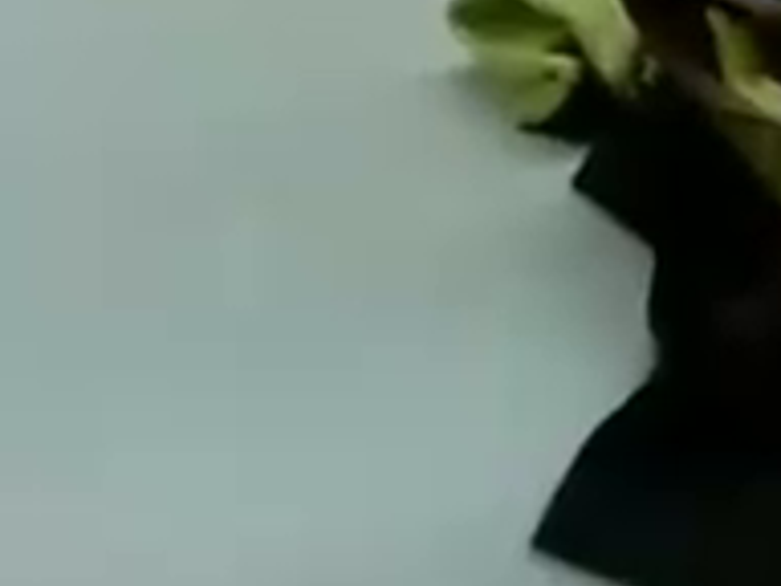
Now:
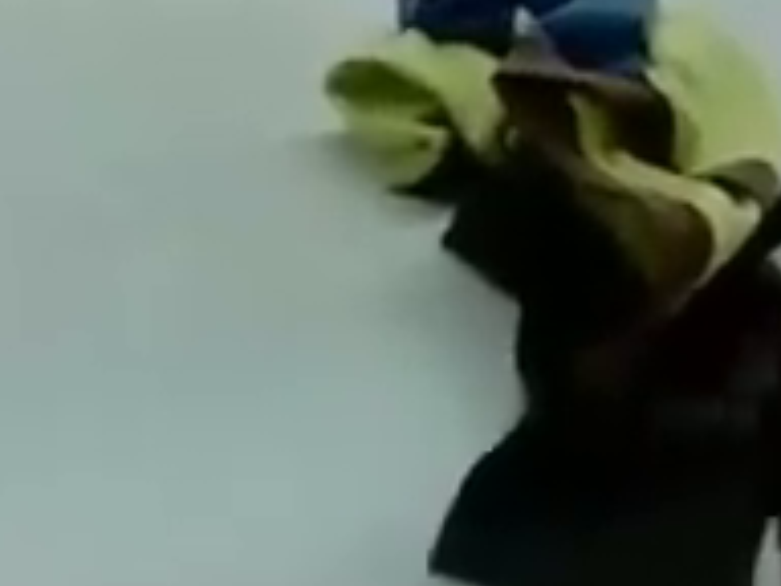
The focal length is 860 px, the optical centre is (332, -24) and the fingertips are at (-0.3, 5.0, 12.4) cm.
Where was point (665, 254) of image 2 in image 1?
out of view
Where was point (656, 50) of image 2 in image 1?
out of view
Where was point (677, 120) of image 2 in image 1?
out of view
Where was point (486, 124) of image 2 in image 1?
[619, 51]
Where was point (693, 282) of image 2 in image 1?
out of view
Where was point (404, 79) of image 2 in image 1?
[532, 5]
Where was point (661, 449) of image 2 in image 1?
out of view
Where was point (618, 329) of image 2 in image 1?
[763, 278]
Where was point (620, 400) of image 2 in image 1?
[763, 356]
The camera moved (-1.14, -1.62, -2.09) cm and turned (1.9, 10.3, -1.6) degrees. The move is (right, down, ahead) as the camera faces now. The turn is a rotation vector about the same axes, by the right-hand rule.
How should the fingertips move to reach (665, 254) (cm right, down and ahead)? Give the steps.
Match in image 1: out of view, so can't triangulate
Depth by eye ≈ 22.1 cm
Right of the camera ≈ 9.4 cm
Down from the camera ≈ 7.8 cm
From the fingertips = (right, down, depth) − fingertips = (9.4, 7.8, 22.1) − (-0.3, 5.0, 12.4) = (9.7, 2.8, 9.7) cm
Between the fingers? no
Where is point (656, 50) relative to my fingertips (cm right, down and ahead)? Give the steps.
Match in image 1: out of view, so can't triangulate
Depth by eye ≈ 30.9 cm
Right of the camera ≈ 12.3 cm
Down from the camera ≈ 2.8 cm
From the fingertips = (right, down, depth) − fingertips = (12.3, 2.8, 30.9) − (-0.3, 5.0, 12.4) = (12.6, -2.2, 18.5) cm
Between the fingers? no
